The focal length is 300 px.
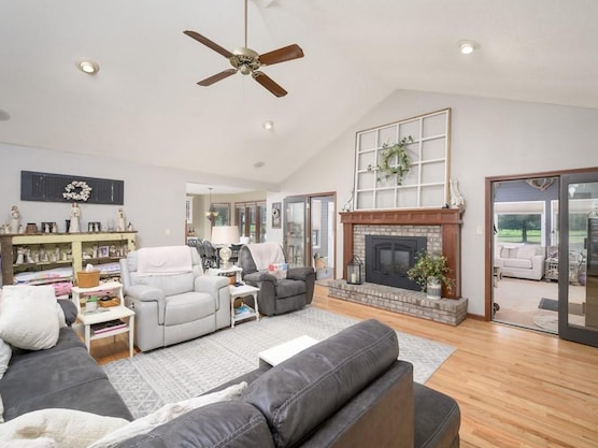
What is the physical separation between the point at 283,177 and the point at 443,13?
17.3ft

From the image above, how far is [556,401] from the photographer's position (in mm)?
2225

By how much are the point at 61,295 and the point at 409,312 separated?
5023 mm

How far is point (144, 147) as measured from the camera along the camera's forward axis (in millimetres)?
5055

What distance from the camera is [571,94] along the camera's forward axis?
3017 mm

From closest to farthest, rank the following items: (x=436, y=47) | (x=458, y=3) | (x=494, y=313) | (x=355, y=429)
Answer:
(x=355, y=429) → (x=458, y=3) → (x=436, y=47) → (x=494, y=313)

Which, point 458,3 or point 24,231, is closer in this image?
point 458,3

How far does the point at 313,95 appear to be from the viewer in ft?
15.6

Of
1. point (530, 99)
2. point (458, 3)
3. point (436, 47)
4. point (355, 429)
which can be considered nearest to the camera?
point (355, 429)

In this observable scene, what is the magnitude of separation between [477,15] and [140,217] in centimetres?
554

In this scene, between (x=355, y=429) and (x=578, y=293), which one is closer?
(x=355, y=429)

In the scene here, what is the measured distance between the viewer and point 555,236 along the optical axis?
7228 millimetres

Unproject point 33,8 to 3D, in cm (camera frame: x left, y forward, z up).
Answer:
(237, 276, 194)

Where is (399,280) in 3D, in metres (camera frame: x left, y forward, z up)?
(-1.68, 4.84, -0.95)

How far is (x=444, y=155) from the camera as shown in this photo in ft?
14.7

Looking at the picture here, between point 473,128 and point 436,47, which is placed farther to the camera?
point 473,128

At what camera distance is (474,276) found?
4141 millimetres

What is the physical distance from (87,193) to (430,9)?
5.31m

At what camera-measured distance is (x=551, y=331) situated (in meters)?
3.56

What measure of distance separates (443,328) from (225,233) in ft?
11.0

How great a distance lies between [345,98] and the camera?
200 inches

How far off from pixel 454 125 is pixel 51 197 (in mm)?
6204

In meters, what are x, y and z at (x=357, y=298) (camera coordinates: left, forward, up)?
(-1.00, 4.94, -1.26)
